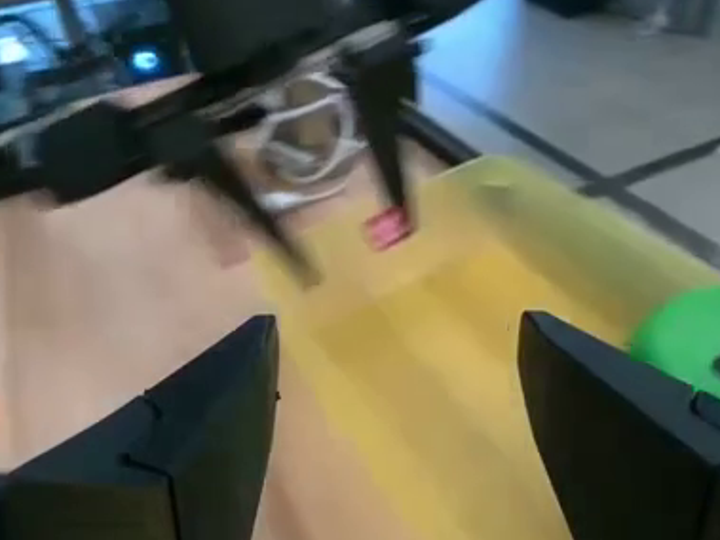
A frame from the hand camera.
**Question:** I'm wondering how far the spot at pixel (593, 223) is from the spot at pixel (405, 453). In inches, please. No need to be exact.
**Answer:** 7

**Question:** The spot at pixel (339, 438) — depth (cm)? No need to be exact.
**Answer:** 33

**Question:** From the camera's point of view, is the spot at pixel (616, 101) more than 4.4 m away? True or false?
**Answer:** false

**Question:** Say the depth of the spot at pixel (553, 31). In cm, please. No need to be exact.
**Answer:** 322

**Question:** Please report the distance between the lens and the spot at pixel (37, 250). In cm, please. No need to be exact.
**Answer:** 48

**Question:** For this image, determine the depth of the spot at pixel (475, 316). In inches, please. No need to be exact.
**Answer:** 15

